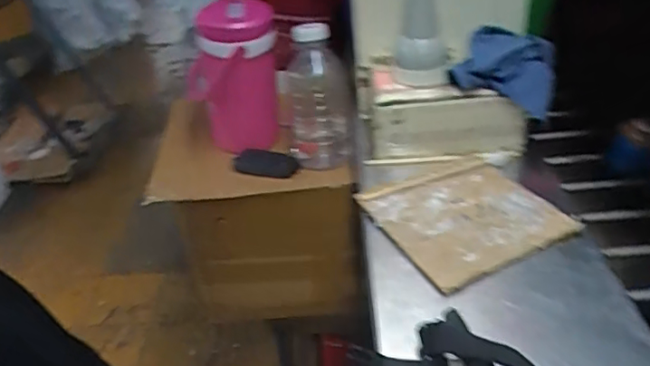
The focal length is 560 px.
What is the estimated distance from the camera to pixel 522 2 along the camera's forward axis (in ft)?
2.873

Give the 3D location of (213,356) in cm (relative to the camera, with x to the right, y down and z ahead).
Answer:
(-30.4, 47.2, 153.1)

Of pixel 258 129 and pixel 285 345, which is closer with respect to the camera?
pixel 258 129

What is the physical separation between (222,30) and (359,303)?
50.4cm

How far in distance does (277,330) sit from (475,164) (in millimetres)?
872

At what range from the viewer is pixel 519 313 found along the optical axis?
0.513m

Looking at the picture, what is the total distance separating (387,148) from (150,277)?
1.214m

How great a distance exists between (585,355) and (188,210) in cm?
64.5

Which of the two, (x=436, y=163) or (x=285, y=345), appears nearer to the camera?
(x=436, y=163)

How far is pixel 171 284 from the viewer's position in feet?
5.261

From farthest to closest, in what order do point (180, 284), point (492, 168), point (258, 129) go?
point (180, 284)
point (258, 129)
point (492, 168)

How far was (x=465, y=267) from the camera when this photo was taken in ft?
1.851

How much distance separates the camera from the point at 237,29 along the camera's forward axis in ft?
2.614

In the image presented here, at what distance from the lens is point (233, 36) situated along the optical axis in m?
0.819

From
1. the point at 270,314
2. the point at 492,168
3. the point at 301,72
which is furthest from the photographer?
the point at 270,314

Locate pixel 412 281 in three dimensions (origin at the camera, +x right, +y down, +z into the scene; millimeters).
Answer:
(86, 97, 553)

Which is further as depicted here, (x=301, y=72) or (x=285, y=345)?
(x=285, y=345)

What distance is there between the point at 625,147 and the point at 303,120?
0.454m

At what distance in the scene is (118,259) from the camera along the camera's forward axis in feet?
6.465

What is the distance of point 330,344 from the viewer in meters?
1.090

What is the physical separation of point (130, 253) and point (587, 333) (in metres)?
1.733

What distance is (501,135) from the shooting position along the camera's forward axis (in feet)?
2.349

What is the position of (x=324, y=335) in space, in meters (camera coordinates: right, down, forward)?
(-0.001, 0.296, 1.092)
